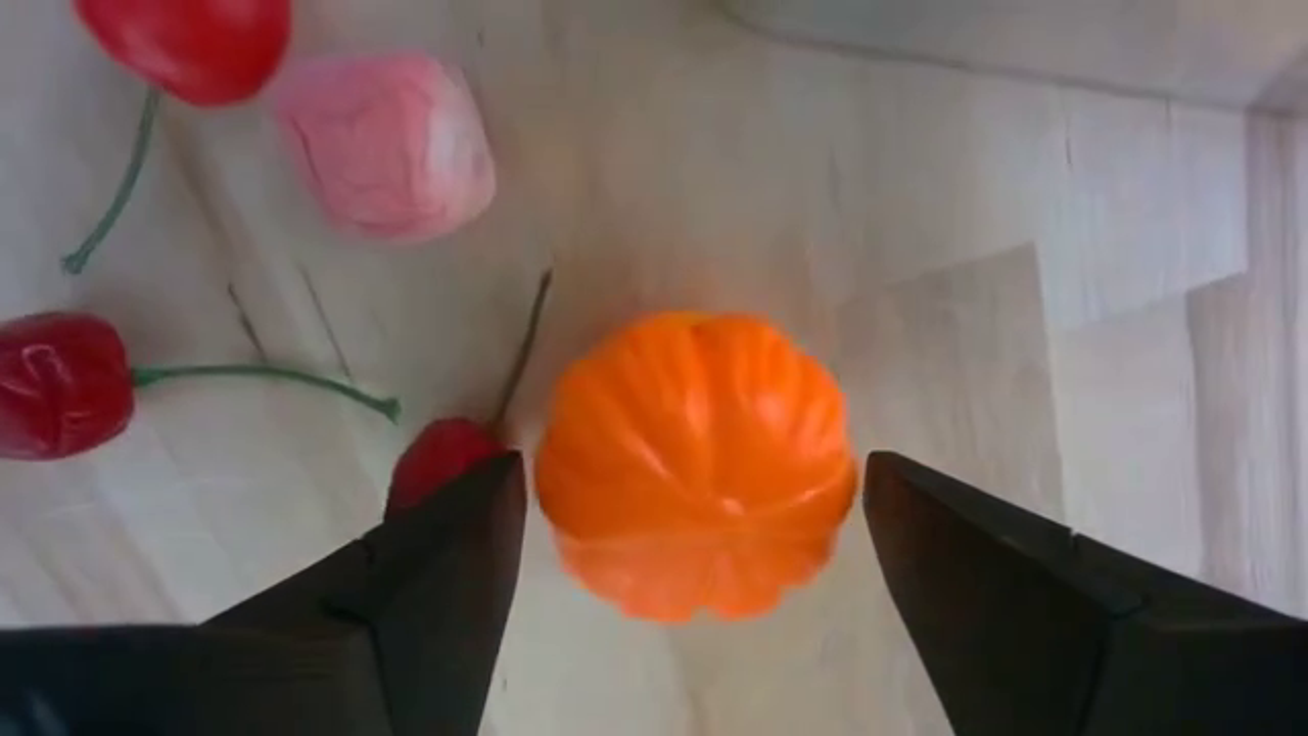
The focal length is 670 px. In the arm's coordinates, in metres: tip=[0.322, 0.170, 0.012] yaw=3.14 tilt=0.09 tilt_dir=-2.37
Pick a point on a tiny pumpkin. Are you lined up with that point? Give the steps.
Tiny pumpkin: pixel (697, 473)
Where the gripper would land: (717, 481)
Gap right in the picture: about -0.005 m
Gap up in the picture: about 0.008 m
Picture right, in the arm's axes = (cos(yaw), sin(yaw)) = (cos(3.14), sin(3.14)) = (-1.000, 0.002)
Picture up, in the arm's axes = (-sin(yaw), cos(yaw)) = (-0.002, -1.000)
Move = gap right * picture right + gap up * picture up = -0.005 * (-1.000, 0.002) + 0.008 * (-0.002, -1.000) = (0.005, -0.008) m
Goal = tip + move = (0.322, 0.170) + (0.005, -0.008) = (0.327, 0.162) m
Distance to move = sqrt(0.005^2 + (-0.008)^2) = 0.009 m
Lined up (within 0.02 m)? 0.009 < 0.02, so yes
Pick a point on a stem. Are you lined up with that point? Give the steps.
Stem: pixel (74, 262)
Where the gripper would land: (717, 481)
Gap right in the picture: about -0.103 m
Gap up in the picture: about 0.035 m
Picture right, in the arm's axes = (cos(yaw), sin(yaw)) = (cos(3.14), sin(3.14)) = (-1.000, 0.002)
Picture up, in the arm's axes = (-sin(yaw), cos(yaw)) = (-0.002, -1.000)
Move = gap right * picture right + gap up * picture up = -0.103 * (-1.000, 0.002) + 0.035 * (-0.002, -1.000) = (0.103, -0.035) m
Goal = tip + move = (0.322, 0.170) + (0.103, -0.035) = (0.425, 0.135) m
Distance to move = sqrt(0.103^2 + (-0.035)^2) = 0.109 m
Lined up (within 0.02 m)? 0.109 >= 0.02, so no
